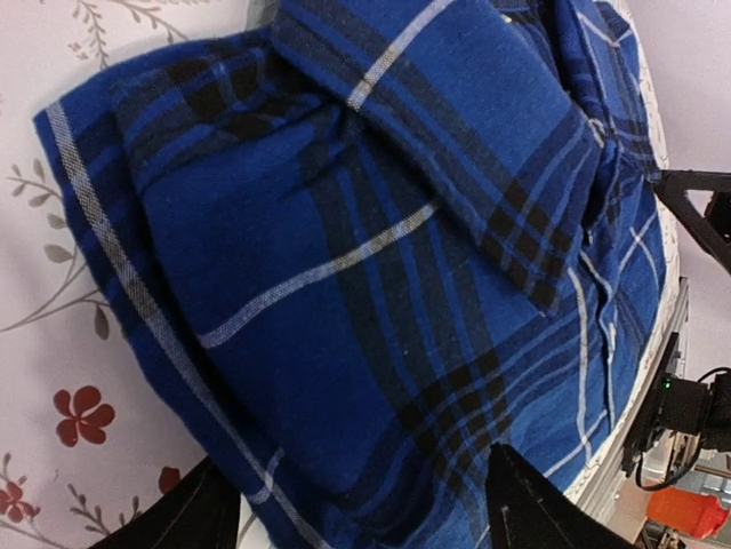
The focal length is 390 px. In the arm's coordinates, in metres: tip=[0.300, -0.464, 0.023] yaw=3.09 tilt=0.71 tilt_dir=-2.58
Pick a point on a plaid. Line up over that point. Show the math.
Plaid: at (363, 223)
Spot straight below the gripper: (363, 466)
Gap right in the picture ≈ -0.006 m
Gap up in the picture ≈ 0.062 m
Picture right, in the arm's axes = (cos(yaw), sin(yaw)) = (cos(3.09), sin(3.09)) = (-0.999, 0.052)
Picture up, in the arm's axes = (-sin(yaw), cos(yaw)) = (-0.052, -0.999)
Move = gap right * picture right + gap up * picture up = -0.006 * (-0.999, 0.052) + 0.062 * (-0.052, -0.999) = (0.003, -0.062) m
Target = tip + move = (0.300, -0.464) + (0.003, -0.062) = (0.303, -0.526) m
Length of the move = sqrt(0.003^2 + (-0.062)^2) = 0.062 m
Already lined up (within 0.02 m)? 0.062 >= 0.02, so no
